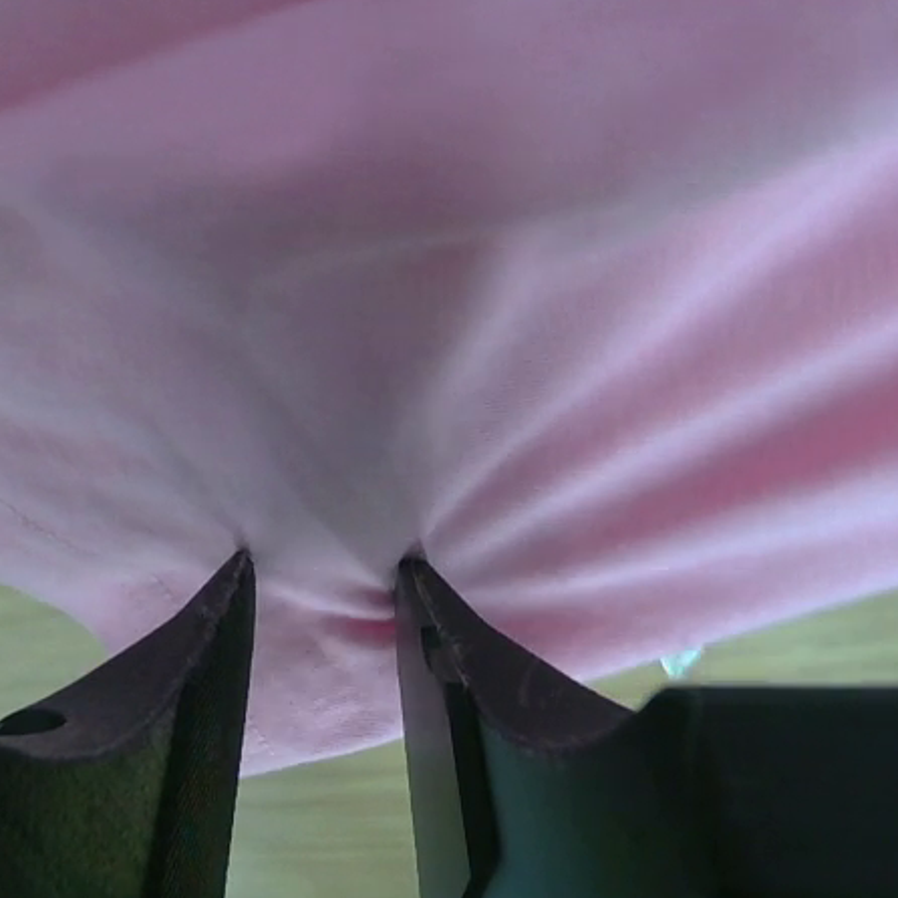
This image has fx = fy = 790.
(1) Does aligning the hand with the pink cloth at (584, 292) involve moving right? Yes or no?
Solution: yes
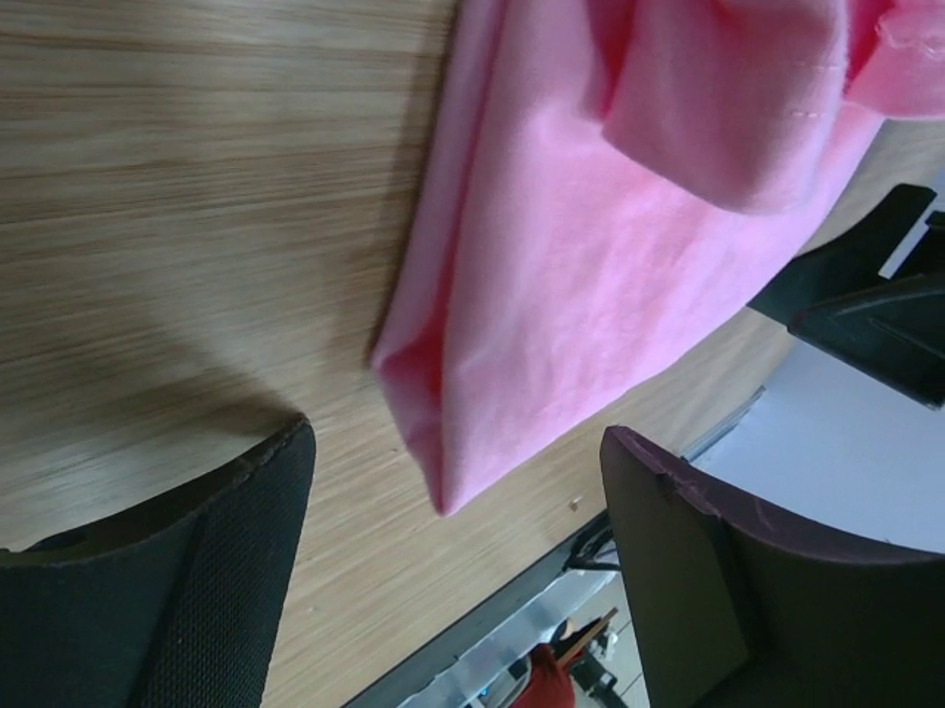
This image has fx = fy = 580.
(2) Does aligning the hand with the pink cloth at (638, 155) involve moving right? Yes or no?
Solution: yes
